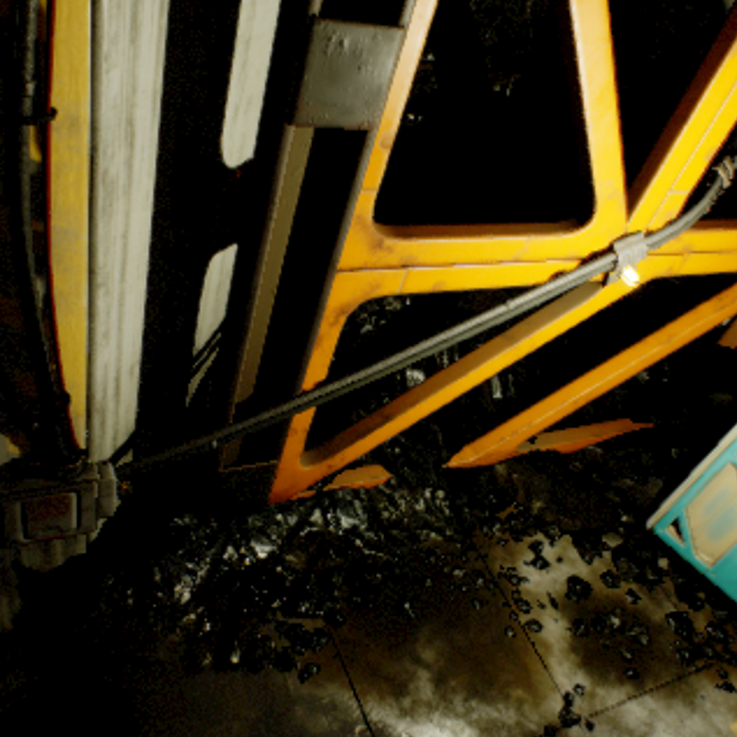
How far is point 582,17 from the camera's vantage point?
12.1ft

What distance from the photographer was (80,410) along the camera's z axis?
4.10 metres

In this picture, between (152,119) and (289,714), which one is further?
(289,714)

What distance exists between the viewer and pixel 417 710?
16.4 ft

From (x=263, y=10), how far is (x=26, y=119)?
1739mm

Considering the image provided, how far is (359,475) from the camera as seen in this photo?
6047 mm

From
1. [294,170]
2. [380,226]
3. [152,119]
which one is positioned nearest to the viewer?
[152,119]

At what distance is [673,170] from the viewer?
4.82 metres

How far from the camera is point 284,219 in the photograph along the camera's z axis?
3.96 metres

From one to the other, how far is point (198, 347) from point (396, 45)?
9.15 ft

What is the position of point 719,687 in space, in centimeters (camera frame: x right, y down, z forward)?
(275, 251, 579)

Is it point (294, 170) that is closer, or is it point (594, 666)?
point (294, 170)

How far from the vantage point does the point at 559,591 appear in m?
6.06

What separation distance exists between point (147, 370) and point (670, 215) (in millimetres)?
3622

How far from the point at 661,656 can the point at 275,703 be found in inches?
124

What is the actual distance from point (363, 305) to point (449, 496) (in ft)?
5.91

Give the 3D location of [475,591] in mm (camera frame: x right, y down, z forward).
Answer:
(842, 1775, 5837)

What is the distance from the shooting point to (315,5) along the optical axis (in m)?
3.05

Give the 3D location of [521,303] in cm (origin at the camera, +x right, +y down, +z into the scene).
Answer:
(102, -43, 501)

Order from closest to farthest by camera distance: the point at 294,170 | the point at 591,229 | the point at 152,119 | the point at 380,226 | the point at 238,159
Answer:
1. the point at 152,119
2. the point at 294,170
3. the point at 380,226
4. the point at 238,159
5. the point at 591,229

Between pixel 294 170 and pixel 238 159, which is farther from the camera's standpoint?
pixel 238 159

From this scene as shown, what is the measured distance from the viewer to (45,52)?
9.00 feet

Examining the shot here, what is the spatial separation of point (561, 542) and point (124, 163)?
4.83m
